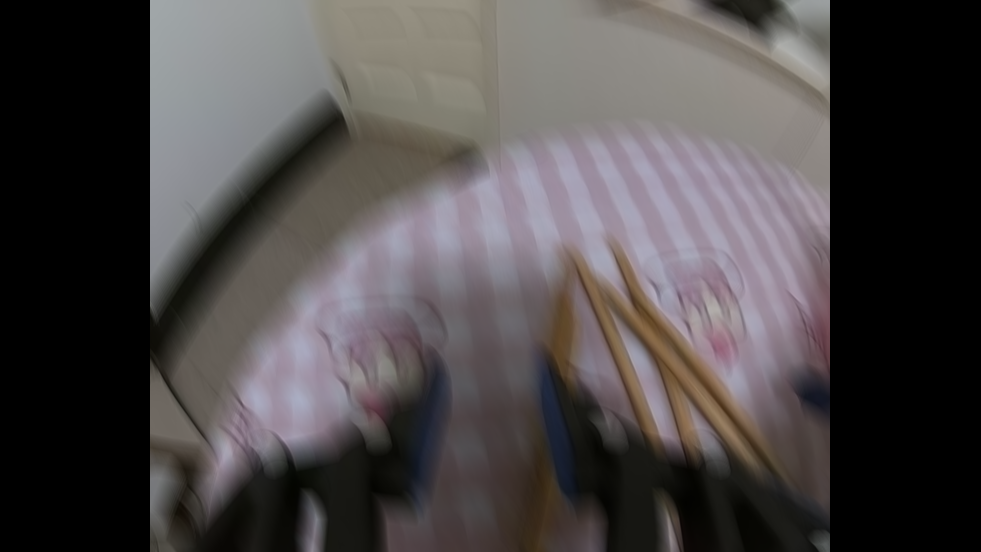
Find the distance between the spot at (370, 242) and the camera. Its depth is about 16.9 centimetres.
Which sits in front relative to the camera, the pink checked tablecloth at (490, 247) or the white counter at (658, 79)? Should be the pink checked tablecloth.
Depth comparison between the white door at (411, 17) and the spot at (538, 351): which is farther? The white door at (411, 17), by depth.
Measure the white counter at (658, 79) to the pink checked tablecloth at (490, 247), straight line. I'd say 29.7 centimetres.
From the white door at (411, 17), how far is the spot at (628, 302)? Estimated: 111.8 centimetres.
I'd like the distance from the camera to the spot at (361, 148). Estimated at 129.8 centimetres.
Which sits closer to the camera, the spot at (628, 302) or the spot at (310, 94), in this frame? The spot at (628, 302) sits closer.
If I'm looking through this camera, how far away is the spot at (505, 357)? It's 13.7 centimetres away.
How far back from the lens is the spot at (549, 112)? I'd say 40.5 centimetres.
